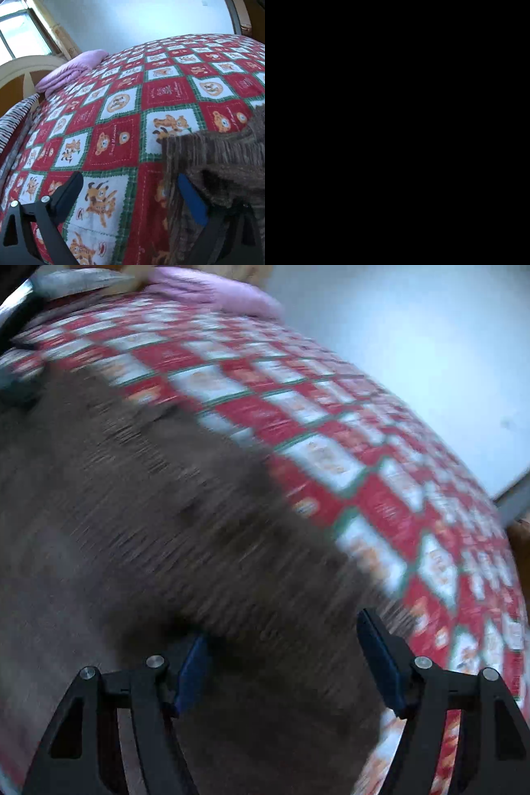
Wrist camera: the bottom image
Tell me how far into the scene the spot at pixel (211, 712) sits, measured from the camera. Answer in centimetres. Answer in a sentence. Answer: It's 9.0 centimeters away.
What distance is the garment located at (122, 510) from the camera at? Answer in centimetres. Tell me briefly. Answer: Maybe 12.7 centimeters.
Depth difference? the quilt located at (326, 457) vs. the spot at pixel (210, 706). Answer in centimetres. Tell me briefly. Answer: 16.8 centimeters more distance.
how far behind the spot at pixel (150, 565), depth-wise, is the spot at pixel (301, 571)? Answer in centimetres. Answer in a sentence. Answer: The spot at pixel (301, 571) is 2.8 centimeters farther back.
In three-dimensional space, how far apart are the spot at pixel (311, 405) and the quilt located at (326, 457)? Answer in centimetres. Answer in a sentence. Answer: My estimate is 14.6 centimeters.
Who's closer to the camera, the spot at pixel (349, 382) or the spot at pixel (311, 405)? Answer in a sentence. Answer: It's the spot at pixel (311, 405).
